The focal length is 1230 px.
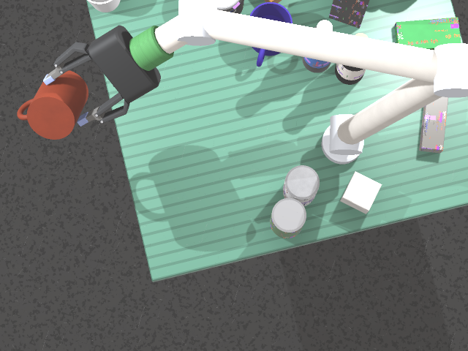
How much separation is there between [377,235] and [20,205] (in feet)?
2.99

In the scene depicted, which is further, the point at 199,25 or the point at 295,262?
the point at 295,262

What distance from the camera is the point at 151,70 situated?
2.08 metres

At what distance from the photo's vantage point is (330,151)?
92.88 inches

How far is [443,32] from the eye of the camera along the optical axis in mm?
2471

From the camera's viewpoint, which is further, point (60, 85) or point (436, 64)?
point (60, 85)

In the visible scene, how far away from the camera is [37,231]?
10.214 feet

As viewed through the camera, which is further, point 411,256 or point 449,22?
point 411,256

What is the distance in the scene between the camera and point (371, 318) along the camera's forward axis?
10.093ft

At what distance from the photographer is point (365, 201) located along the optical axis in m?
2.39

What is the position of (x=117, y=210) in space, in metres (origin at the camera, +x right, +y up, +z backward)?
(-0.297, -0.088, -3.120)

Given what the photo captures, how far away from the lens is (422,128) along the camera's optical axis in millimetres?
2454

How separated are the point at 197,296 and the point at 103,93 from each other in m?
0.58

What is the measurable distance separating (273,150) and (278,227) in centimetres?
20.8

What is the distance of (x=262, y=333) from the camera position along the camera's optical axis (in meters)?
3.07

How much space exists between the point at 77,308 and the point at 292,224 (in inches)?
37.32

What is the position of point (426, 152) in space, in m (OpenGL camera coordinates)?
(0.387, 0.046, -2.463)
